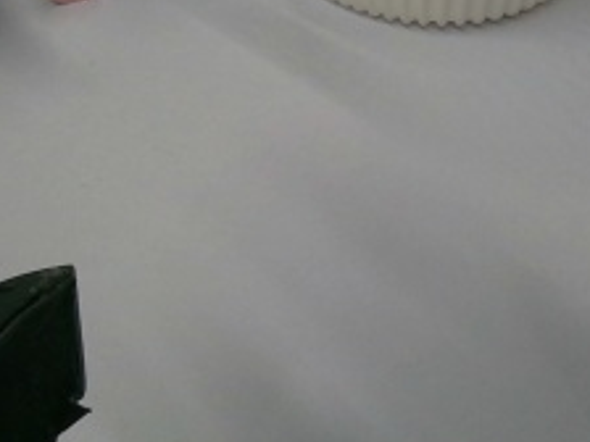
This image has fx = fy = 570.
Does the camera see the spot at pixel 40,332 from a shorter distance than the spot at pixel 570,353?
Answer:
Yes.
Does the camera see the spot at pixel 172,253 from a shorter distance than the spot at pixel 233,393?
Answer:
No.
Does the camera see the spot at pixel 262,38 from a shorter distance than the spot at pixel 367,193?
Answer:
No.
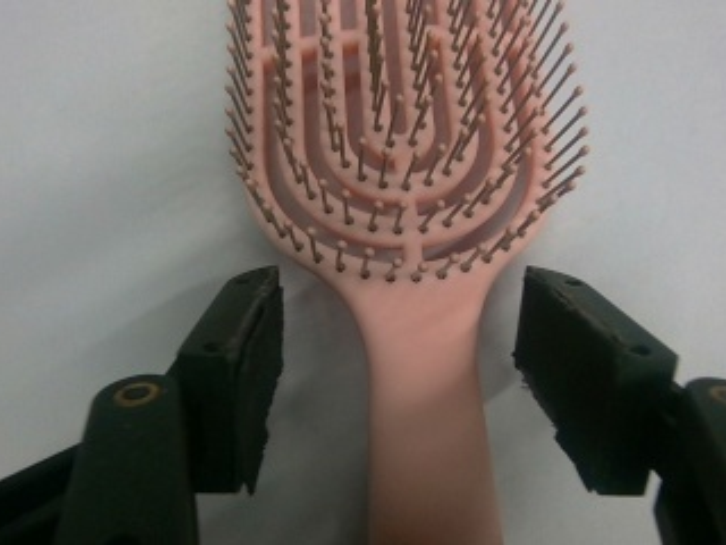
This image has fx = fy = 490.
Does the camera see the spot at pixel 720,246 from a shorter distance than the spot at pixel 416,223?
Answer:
No.
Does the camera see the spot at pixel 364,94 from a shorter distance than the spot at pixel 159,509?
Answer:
No.
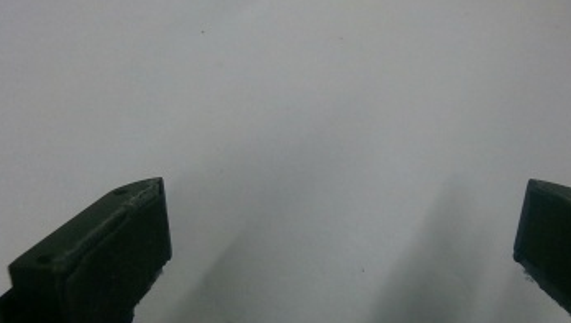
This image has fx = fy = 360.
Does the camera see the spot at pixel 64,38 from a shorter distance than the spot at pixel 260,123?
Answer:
No.
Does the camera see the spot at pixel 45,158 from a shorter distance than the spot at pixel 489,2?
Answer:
Yes.
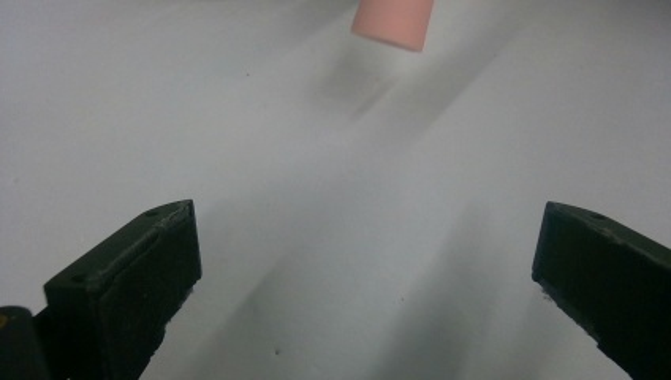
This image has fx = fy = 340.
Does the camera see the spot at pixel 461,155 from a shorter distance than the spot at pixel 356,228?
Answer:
No.
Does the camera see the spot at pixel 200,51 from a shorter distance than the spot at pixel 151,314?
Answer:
No.
